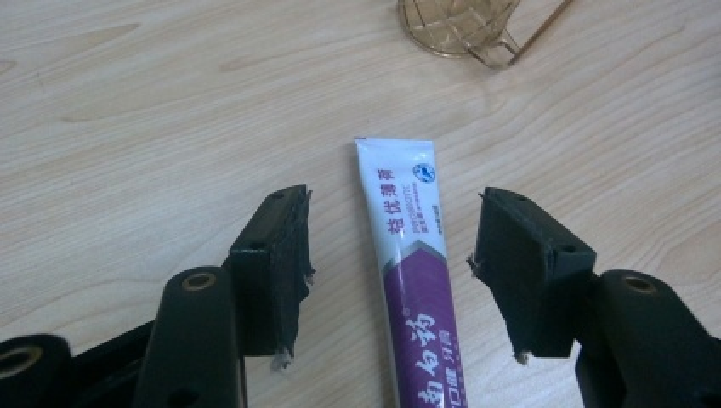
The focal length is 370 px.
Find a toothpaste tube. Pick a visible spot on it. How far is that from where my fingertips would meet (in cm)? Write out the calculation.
Where the fingertips would meet: pixel (391, 228), depth ≈ 11.4 cm
Toothpaste tube: pixel (397, 162), depth ≈ 19.9 cm
Forward = object depth - fingertip depth = 19.9 - 11.4 = 8.5 cm
Right of the fingertips ≈ 1.0 cm
Down from the fingertips ≈ -3.0 cm
Straight-line distance = √(forward² + right² + down²) = √(8.5² + 1.0² + (-3.0)²) = 9.1 cm
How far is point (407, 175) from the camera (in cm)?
19.5
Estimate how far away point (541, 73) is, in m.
0.240
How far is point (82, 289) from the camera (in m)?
0.179
